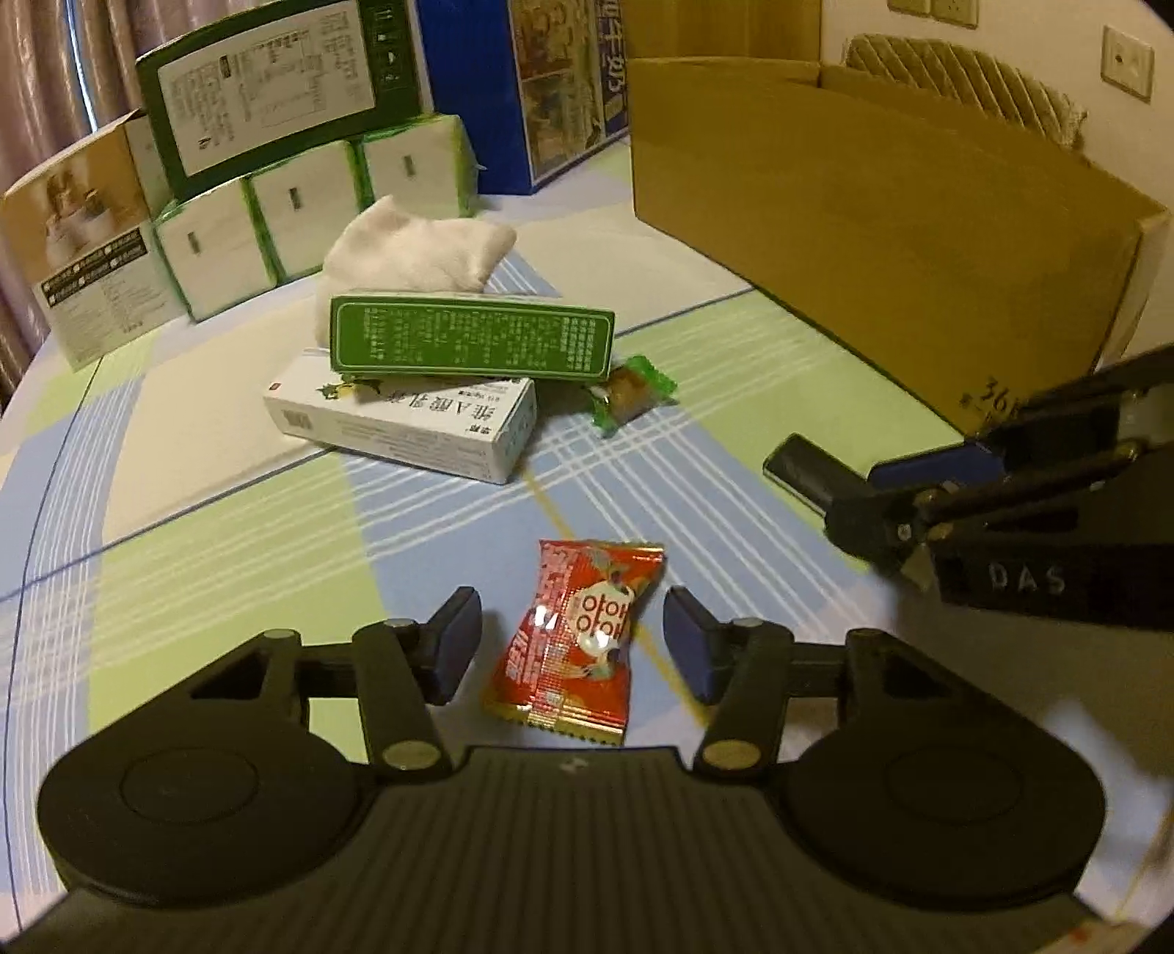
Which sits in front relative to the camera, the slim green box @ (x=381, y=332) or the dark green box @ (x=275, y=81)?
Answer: the slim green box
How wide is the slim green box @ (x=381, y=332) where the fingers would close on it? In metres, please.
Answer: about 0.031 m
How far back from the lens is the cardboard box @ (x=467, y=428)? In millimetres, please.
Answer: about 202 mm
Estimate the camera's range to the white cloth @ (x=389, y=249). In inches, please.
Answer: about 9.8 in
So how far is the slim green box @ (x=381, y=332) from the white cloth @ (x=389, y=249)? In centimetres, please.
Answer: about 7.8 cm
